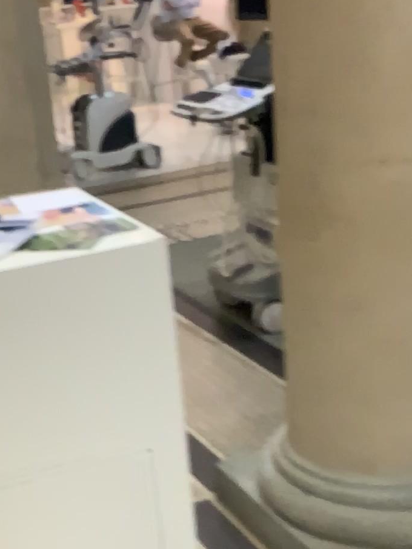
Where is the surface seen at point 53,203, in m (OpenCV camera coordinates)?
(-0.33, -0.15, 2.11)

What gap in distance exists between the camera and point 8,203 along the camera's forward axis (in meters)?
2.13

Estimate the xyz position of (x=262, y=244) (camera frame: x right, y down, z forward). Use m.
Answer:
(0.24, -0.13, 4.15)

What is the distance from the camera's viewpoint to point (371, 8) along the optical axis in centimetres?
204

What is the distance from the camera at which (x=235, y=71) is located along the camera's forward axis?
411 cm

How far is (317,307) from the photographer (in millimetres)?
2310

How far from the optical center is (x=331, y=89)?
2123 millimetres

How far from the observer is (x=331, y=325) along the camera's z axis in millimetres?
2299

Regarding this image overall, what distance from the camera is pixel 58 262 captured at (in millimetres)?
1733

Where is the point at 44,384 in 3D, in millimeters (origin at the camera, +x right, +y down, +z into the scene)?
(-297, 202, 1779)

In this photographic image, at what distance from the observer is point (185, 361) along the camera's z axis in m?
3.81

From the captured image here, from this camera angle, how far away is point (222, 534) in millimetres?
2603

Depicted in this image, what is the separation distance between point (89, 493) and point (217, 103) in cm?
235
